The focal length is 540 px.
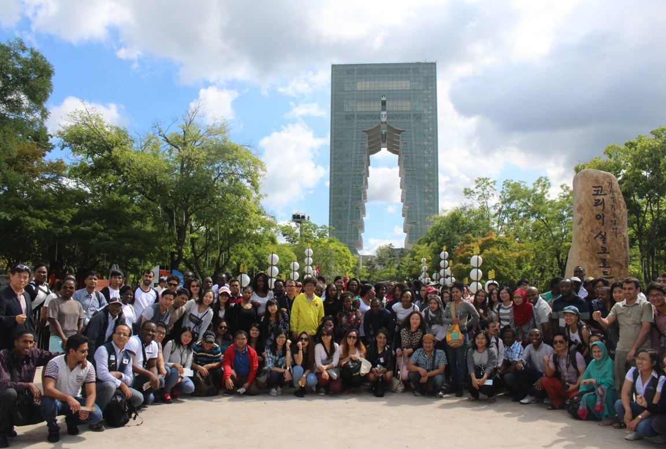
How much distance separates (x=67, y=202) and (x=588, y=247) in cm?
1849

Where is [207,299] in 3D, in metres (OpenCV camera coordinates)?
(-1.73, 1.04, 7.43)

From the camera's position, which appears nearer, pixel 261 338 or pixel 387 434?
pixel 387 434

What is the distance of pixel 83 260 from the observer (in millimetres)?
24391

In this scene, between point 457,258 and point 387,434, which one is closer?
point 387,434

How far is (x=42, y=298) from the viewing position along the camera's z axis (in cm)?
636

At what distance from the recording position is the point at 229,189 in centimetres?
2138

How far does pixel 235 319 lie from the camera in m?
7.77

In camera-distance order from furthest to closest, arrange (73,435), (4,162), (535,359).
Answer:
(4,162) → (535,359) → (73,435)

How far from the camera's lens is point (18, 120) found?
19781 mm

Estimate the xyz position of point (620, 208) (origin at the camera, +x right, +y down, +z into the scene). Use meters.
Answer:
(6.75, -0.38, 12.65)

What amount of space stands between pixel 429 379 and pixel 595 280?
9.39 ft

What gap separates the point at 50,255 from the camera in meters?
22.8

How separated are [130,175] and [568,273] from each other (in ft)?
51.7

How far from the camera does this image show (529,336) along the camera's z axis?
7.02 m

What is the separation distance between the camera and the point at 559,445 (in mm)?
5109

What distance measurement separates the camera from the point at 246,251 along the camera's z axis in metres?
25.6

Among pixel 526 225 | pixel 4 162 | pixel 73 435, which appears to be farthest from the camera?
pixel 526 225

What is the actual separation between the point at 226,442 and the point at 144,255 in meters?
16.7

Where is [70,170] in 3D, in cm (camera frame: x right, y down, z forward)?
(-1102, -226, 2259)

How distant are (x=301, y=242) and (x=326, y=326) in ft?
126

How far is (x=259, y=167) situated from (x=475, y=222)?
2086 centimetres

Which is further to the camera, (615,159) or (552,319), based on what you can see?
(615,159)
